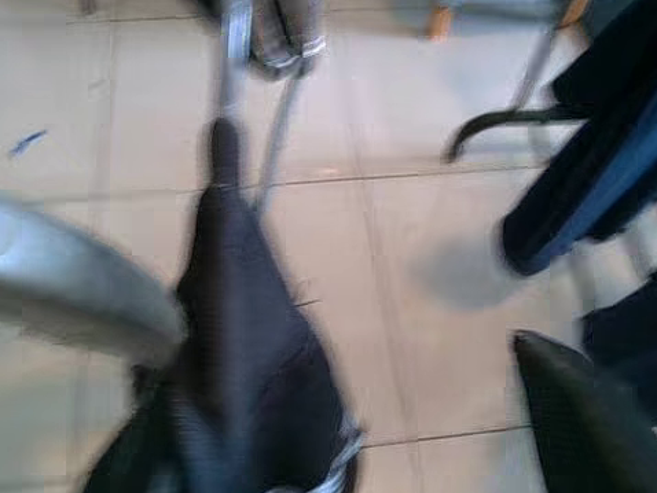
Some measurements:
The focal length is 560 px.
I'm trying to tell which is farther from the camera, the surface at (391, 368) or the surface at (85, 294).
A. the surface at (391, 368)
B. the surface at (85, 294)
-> A.
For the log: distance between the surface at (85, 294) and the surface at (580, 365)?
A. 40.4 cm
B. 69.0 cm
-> A.
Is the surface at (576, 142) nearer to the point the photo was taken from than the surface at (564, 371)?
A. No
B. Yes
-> A.
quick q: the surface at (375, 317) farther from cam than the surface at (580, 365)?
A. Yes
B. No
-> A.
